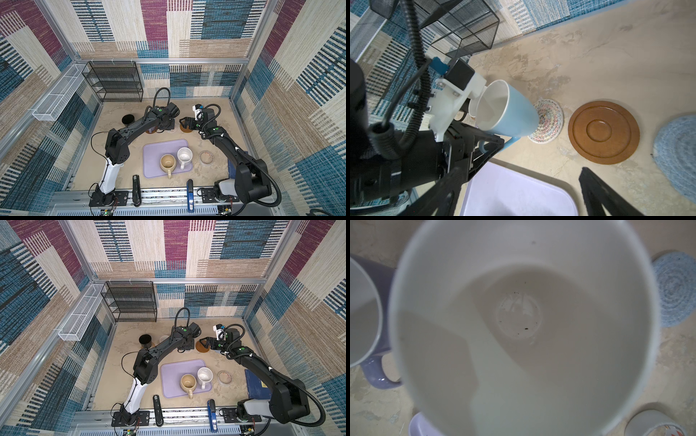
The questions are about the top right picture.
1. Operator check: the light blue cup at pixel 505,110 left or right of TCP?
Left
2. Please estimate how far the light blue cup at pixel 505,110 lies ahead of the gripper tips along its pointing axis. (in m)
Approximately 0.091 m
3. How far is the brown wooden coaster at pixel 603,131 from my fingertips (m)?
Approximately 0.198 m
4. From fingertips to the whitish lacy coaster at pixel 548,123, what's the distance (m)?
Approximately 0.207 m
